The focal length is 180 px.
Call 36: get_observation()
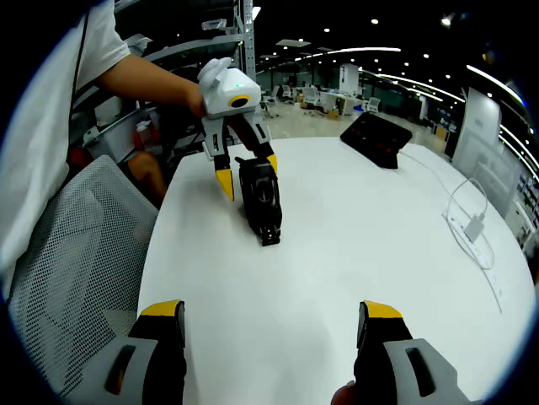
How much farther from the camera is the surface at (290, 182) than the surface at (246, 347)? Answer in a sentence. The gap is 22.0 cm.
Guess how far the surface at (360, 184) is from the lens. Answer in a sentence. That's 33.6 cm.
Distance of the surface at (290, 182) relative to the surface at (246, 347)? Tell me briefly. 29.9 cm or so.
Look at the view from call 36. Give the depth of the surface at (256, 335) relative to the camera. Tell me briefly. Maybe 14.7 cm.
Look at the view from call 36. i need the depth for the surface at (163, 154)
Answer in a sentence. It's roughly 90.5 cm from the lens.
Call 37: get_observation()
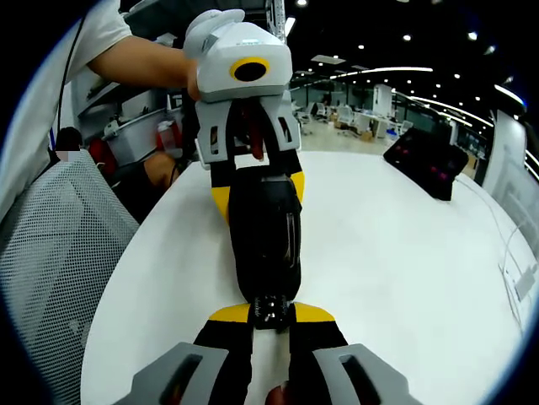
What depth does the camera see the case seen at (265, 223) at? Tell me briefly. About 11.4 cm from the camera.
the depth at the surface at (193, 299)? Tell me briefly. Roughly 13.8 cm.
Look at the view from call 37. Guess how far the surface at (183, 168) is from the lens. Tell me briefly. Depth: 92.3 cm.
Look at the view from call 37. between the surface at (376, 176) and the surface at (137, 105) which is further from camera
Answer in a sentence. The surface at (137, 105) is further away.
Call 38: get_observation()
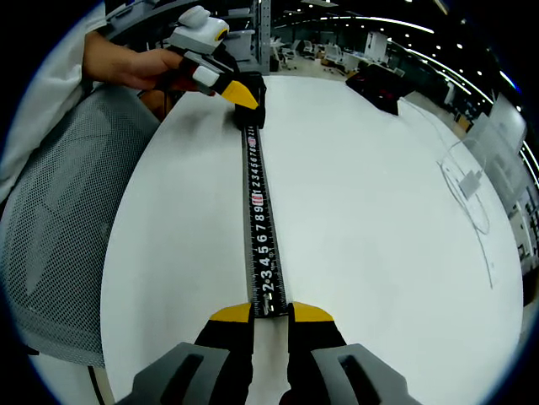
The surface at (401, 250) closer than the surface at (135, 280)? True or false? False
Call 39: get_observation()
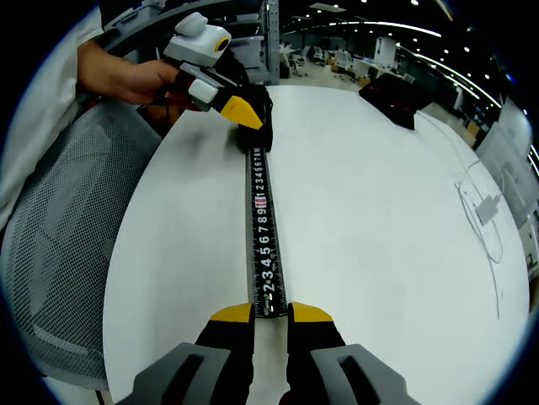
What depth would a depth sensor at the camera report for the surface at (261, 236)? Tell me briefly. 15.5 cm from the camera.
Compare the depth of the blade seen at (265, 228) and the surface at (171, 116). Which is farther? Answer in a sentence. The surface at (171, 116) is deeper.
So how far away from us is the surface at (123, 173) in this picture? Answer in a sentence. Its depth is about 22.8 cm.
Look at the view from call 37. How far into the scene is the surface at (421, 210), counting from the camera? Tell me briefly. Close to 22.5 cm.
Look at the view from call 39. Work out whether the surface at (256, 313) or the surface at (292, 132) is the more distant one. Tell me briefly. Looks like the surface at (292, 132).
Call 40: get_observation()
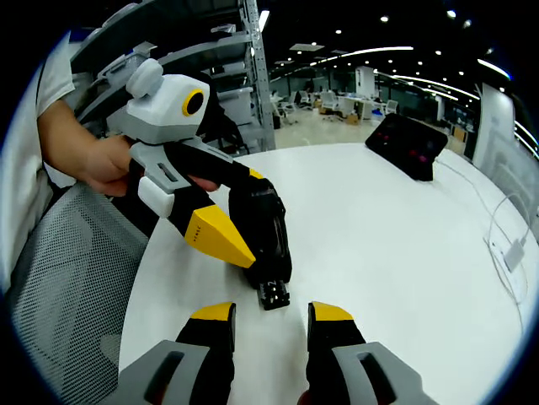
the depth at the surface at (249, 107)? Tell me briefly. About 106.9 cm.
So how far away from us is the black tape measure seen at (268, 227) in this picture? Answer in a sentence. The depth is 15.6 cm.
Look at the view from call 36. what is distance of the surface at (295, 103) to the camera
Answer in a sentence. The surface at (295, 103) sits about 435.4 cm away.
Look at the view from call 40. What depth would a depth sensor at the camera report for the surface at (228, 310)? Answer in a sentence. It's about 9.4 cm away.
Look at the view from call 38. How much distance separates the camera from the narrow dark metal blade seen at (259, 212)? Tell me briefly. Roughly 16.8 cm.
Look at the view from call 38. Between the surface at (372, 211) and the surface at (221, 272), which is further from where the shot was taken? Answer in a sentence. The farther one is the surface at (372, 211).
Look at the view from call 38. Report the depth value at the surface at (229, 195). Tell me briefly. Maybe 18.5 cm.
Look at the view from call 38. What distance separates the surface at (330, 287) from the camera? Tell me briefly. Around 13.6 cm.
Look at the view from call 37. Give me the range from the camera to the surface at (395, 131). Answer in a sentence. It's 326.6 cm away.
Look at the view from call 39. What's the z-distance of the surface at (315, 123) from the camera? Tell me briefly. About 29.8 cm from the camera.
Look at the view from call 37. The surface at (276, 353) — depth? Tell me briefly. 10.1 cm from the camera.
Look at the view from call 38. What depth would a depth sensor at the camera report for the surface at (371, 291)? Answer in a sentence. I'd estimate 13.2 cm.
